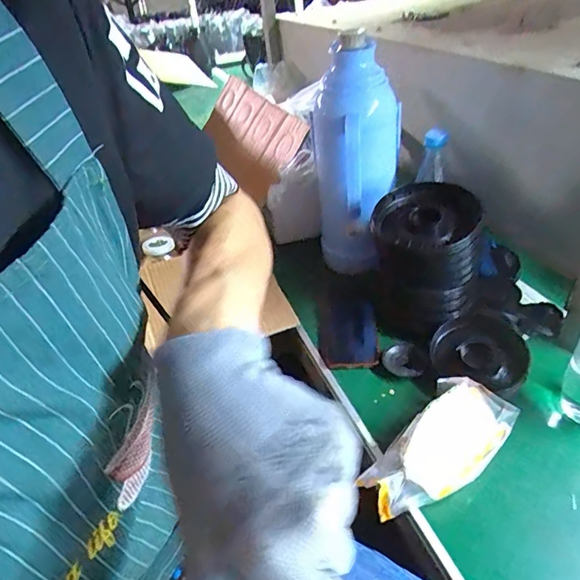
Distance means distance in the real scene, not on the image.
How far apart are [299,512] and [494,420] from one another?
0.420m

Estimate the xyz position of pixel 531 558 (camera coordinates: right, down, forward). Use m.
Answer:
(0.234, 0.259, 0.444)

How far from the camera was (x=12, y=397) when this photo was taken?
0.195m

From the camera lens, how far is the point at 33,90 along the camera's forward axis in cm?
19.9

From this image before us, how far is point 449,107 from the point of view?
0.760m

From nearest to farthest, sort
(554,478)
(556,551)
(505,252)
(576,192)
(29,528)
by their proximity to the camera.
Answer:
(29,528) → (556,551) → (554,478) → (576,192) → (505,252)

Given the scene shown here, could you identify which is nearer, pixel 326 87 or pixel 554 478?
pixel 554 478

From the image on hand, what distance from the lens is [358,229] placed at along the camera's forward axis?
2.452 ft

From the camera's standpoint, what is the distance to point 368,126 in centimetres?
67.3

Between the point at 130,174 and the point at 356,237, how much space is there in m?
0.544

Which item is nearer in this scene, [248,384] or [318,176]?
[248,384]

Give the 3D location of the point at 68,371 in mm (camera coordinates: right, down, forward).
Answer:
(-106, 39, 219)

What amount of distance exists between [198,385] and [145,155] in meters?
0.144

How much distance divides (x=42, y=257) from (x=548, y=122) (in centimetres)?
54.3

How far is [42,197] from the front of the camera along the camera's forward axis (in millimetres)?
207

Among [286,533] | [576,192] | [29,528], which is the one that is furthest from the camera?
[576,192]

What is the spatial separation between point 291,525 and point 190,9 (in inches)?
104.45

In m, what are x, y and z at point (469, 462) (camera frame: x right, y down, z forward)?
(0.190, 0.182, 0.486)

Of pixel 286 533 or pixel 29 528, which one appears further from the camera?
pixel 29 528

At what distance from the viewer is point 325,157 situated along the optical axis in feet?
2.365

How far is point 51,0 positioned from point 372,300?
2.215 ft

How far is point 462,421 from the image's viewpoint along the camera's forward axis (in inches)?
20.29

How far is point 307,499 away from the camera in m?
0.181
